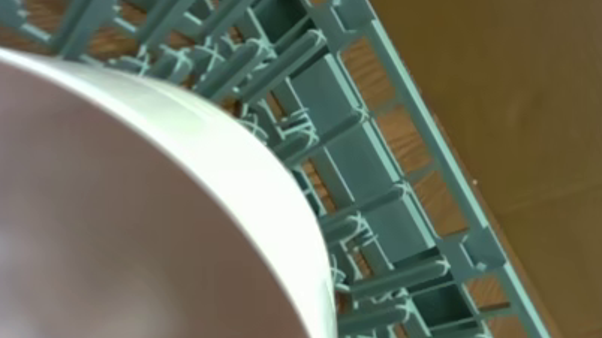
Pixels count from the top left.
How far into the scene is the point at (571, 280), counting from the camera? 52.8cm
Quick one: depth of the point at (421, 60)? 53.7cm
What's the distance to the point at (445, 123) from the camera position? 54.8cm
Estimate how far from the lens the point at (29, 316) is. 15.0cm
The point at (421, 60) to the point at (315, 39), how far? 24.4cm
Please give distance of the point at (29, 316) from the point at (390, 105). 25.1cm
